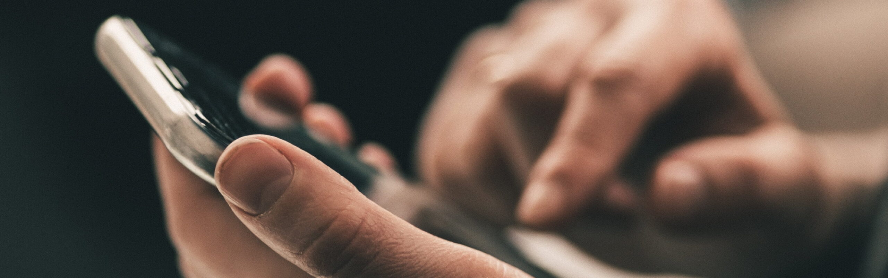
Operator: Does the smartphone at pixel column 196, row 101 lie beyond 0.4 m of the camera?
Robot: No.
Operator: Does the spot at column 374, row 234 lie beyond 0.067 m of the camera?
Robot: Yes.
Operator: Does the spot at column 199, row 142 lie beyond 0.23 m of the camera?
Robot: No.
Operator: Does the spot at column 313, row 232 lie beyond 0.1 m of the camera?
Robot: Yes.
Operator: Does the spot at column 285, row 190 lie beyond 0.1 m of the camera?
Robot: Yes.
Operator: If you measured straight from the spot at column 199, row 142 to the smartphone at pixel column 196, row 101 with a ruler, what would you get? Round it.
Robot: 0.02 m.
